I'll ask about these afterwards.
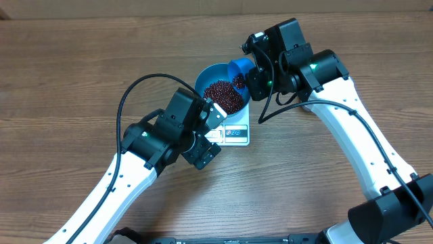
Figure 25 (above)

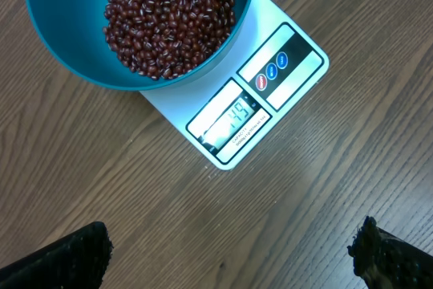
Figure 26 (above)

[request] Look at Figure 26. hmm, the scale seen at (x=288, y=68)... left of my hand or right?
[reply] right
